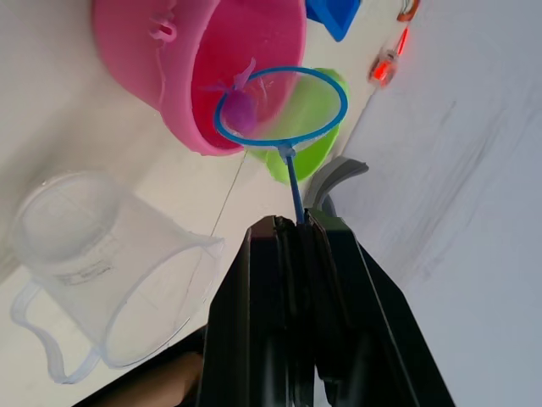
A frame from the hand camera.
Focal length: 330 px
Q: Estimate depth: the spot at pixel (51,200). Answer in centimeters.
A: 21.5 cm
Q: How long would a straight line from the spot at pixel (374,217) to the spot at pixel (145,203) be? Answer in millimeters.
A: 600 mm
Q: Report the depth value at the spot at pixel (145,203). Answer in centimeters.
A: 24.7 cm
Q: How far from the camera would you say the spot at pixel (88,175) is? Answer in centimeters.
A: 23.0 cm
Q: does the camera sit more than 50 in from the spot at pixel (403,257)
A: No
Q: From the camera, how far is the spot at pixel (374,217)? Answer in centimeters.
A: 74.8 cm
